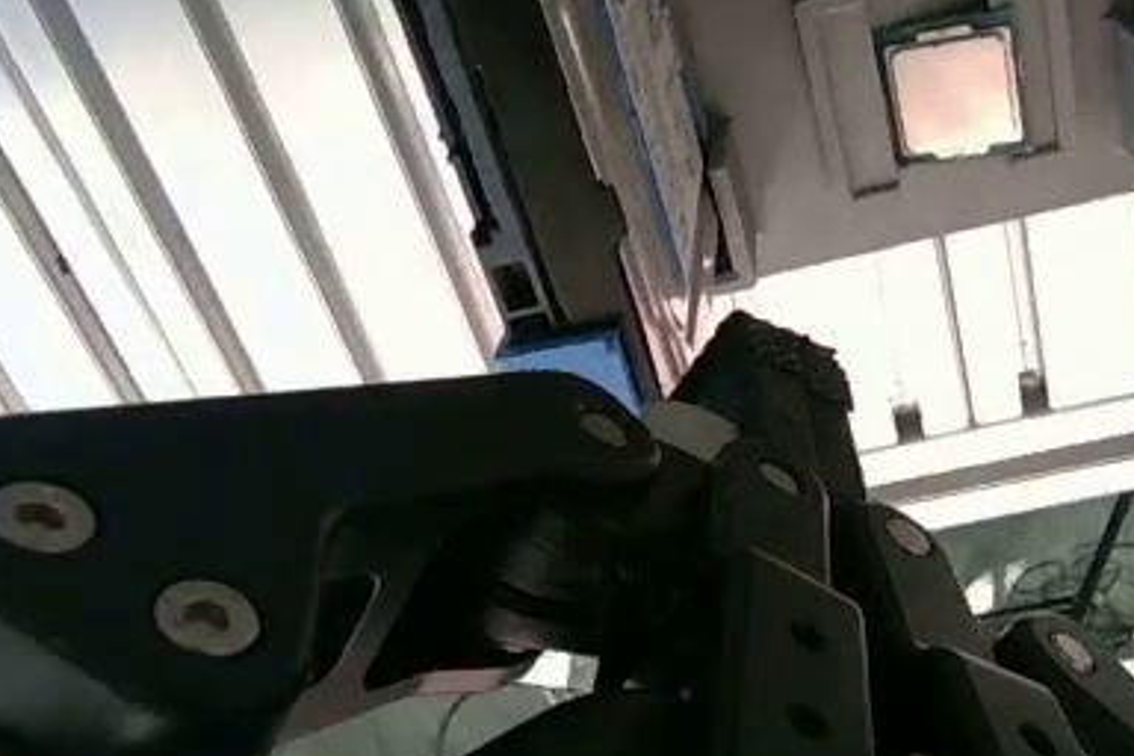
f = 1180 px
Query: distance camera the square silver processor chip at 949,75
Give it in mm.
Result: about 299 mm
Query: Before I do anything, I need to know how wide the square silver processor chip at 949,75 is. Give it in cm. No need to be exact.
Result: about 3 cm
